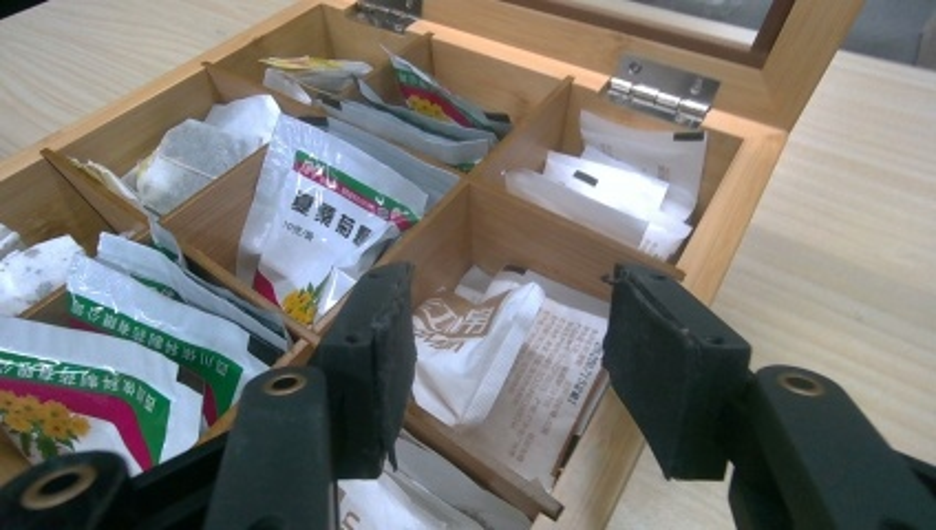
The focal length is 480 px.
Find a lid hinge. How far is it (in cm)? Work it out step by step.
Location: (672, 93)
Edges: (616, 75), (708, 106)
Size in the image = √((708 − 616)² + (106 − 75)²) = 97 px
Actual size ≈ 3.6 cm
Depth = focal length × actual size ÷ size in the image = 480 × 3.6 ÷ 97 = 17.8 cm
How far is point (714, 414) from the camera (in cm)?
7.0
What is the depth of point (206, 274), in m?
0.138
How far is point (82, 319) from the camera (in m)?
0.131
